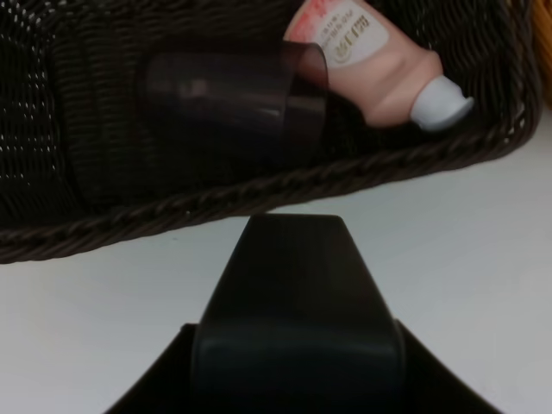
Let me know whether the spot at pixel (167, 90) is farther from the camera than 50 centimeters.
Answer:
No
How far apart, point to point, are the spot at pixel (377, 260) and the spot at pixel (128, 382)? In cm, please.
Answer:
25.2 centimeters
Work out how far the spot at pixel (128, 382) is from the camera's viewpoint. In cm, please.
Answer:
8.9 centimeters
